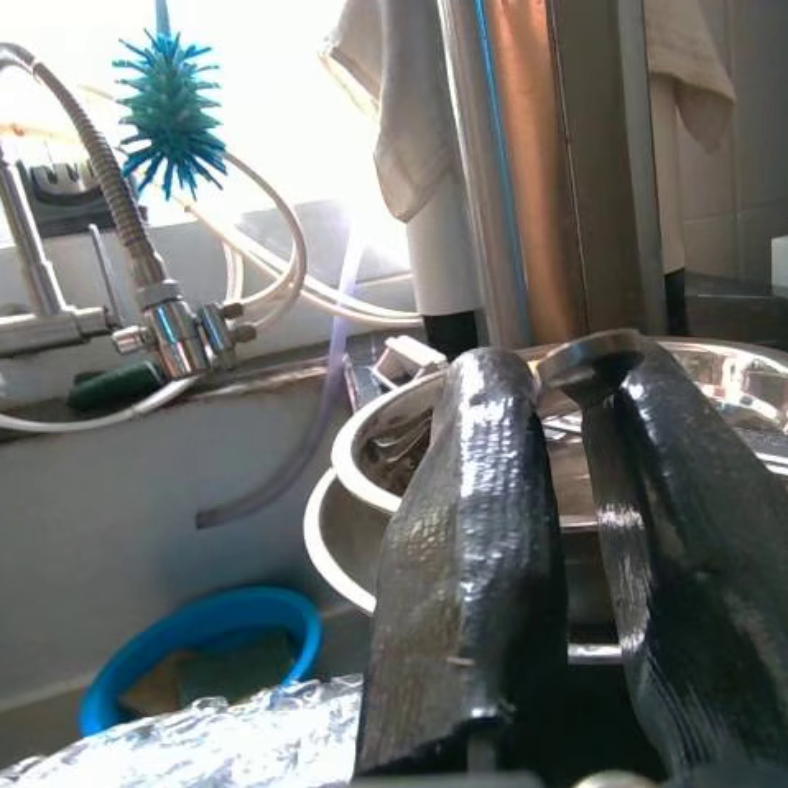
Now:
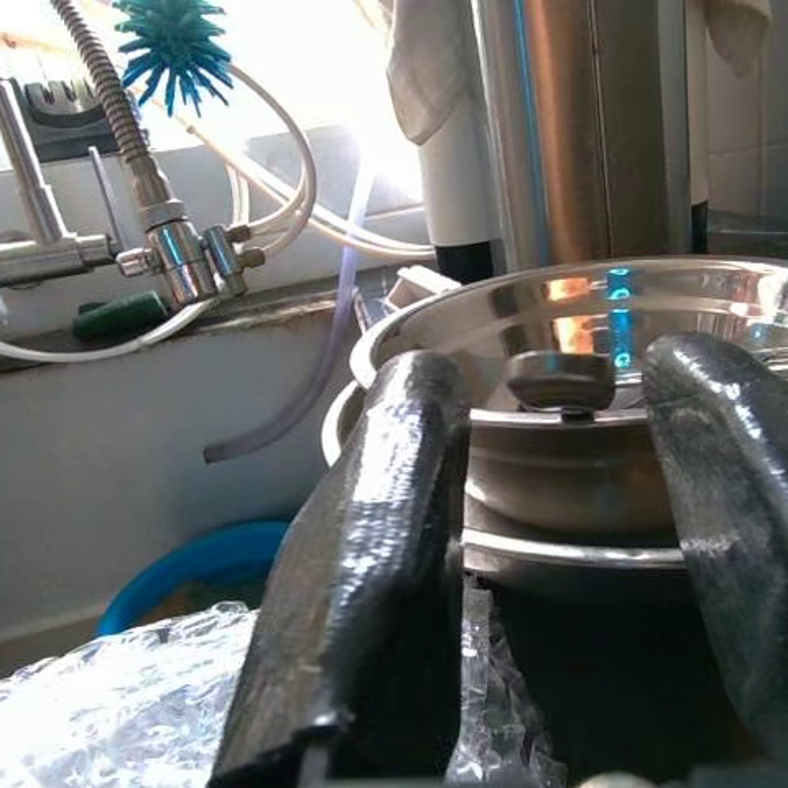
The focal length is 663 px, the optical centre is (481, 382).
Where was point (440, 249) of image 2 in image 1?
[426, 317]
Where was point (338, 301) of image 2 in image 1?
[328, 368]
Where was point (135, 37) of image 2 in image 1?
[136, 131]
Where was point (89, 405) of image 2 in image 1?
[82, 473]
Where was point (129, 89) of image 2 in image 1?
[129, 178]
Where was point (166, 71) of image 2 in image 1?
[165, 161]
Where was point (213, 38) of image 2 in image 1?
[209, 130]
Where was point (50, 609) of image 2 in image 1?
[35, 681]
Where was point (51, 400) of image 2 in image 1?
[45, 469]
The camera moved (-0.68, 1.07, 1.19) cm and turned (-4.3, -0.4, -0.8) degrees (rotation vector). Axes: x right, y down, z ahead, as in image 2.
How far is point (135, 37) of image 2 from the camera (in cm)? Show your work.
In image 1: (136, 131)
Lens distortion: small
With the camera's turn undone = (136, 131) rotated by (4.3, 0.4, 0.8) degrees = (135, 68)
Shift in y = 68 - 37 = 31 px
Pixels from centre = 68 - 382 = -314 px
Depth = (focal length * move down - pixels from centre * move ahead) / shift = (663 * 1.07 - (-314) * 1.19) / 31 = (709.41 - (-373.66)) / 31 = 1083.07 / 31 = 34.9 cm
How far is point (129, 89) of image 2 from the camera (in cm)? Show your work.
In image 1: (129, 178)
Lens distortion: small
With the camera's turn undone = (129, 178) rotated by (4.3, 0.4, 0.8) degrees = (129, 118)
Shift in y = 118 - 89 = 29 px
Pixels from centre = 118 - 382 = -264 px
Depth = (focal length * move down - pixels from centre * move ahead) / shift = (663 * 1.07 - (-264) * 1.19) / 29 = (709.41 - (-314.16)) / 29 = 1023.57 / 29 = 35.3 cm
